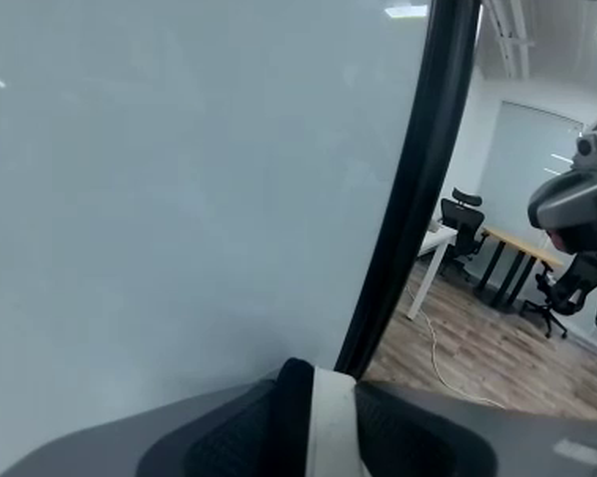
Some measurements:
Check: pixel x=391, y=148 nearer than 7 centimeters to camera? Write 1 for yes and 0 for no. 0
Check: pixel x=337, y=287 nearer than 20 centimeters to camera? Write 1 for yes and 0 for no. 1
Check: pixel x=342, y=219 nearer than 5 centimeters to camera? Write 1 for yes and 0 for no. 0
Check: pixel x=377, y=170 nearer than 20 centimeters to camera? Write 1 for yes and 0 for no. 1
Check: pixel x=504, y=273 nearer than 400 centimeters to camera? Write 1 for yes and 0 for no. 1
